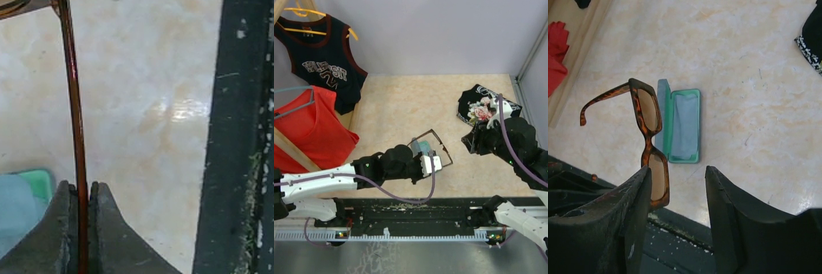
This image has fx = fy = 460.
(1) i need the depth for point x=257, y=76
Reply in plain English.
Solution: It's 37.2 centimetres away.
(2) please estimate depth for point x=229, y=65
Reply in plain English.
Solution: 37.2 centimetres.
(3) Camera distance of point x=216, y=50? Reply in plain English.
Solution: 36.8 centimetres from the camera.
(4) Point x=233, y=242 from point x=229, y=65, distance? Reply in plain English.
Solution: Somewhere around 13.6 centimetres.
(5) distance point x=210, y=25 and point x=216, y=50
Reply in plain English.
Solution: Just about 2.1 centimetres.
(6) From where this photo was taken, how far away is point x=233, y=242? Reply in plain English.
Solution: About 34.5 centimetres.
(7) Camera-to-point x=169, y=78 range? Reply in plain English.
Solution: It's about 36.6 centimetres away.
